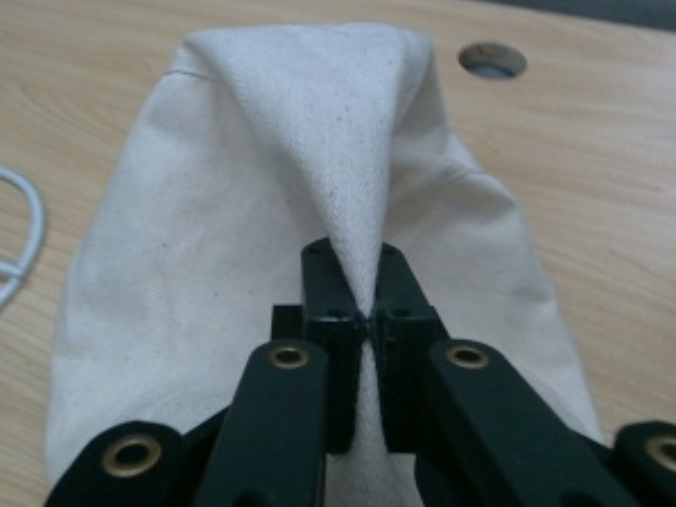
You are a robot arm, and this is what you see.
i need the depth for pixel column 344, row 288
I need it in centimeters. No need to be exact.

9 centimeters

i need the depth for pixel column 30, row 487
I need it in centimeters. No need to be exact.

19 centimeters

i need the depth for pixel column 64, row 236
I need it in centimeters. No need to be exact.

26 centimeters

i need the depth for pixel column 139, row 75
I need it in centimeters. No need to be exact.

35 centimeters

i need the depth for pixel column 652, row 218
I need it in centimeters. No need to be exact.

28 centimeters

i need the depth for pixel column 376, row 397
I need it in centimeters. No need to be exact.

8 centimeters

